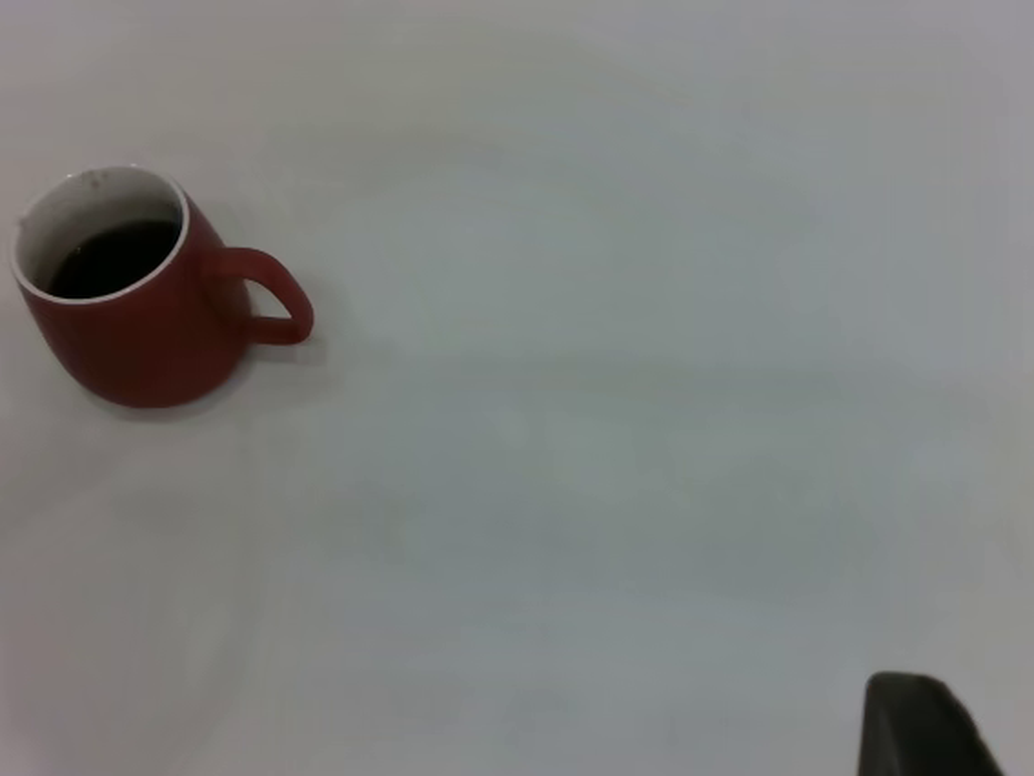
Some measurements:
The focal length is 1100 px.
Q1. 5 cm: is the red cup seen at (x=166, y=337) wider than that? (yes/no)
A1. Yes

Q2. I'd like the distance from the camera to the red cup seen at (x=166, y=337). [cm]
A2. Approx. 52.8 cm

